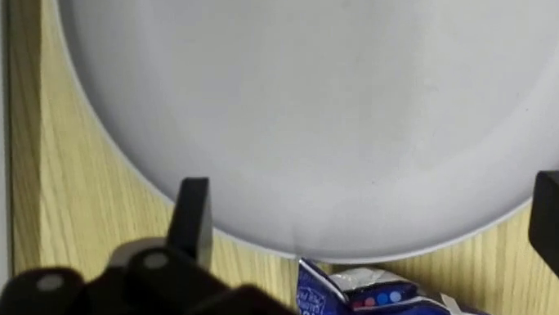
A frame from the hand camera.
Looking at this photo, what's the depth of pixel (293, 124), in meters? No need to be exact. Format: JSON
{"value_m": 0.29}
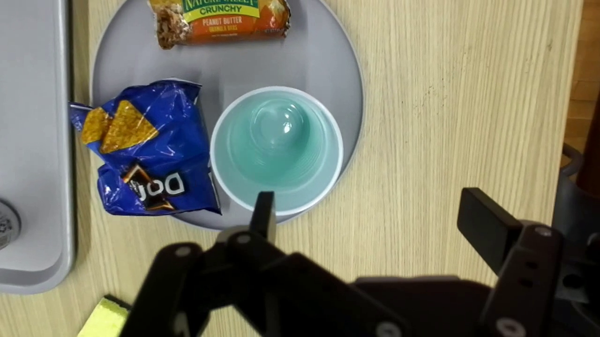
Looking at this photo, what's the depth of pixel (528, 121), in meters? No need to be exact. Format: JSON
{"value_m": 0.36}
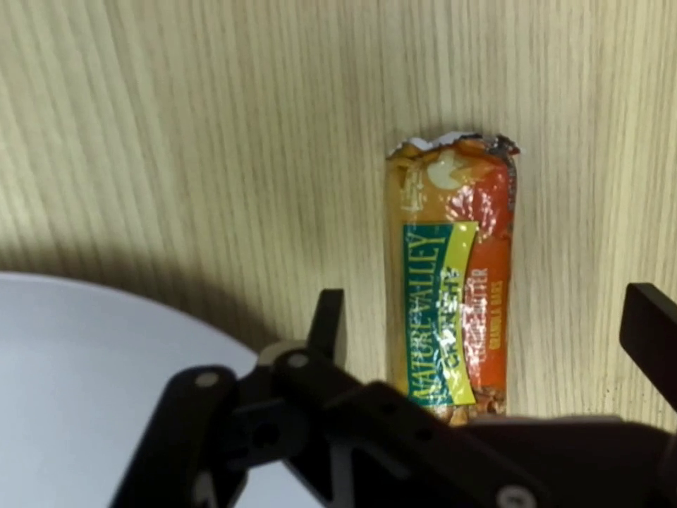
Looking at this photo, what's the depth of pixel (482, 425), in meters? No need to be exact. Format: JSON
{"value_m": 0.09}
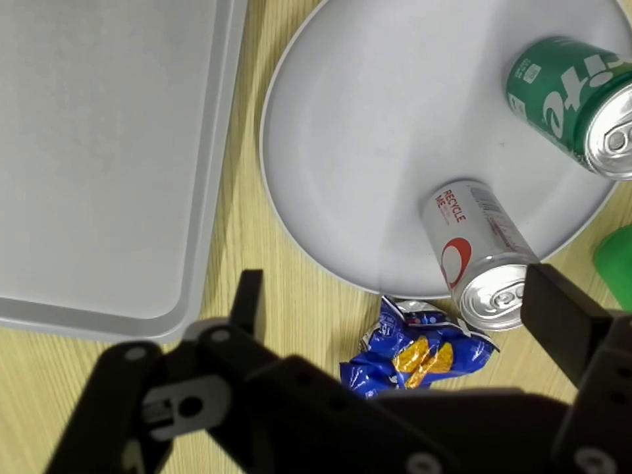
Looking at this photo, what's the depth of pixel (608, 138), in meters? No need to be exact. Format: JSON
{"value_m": 0.24}
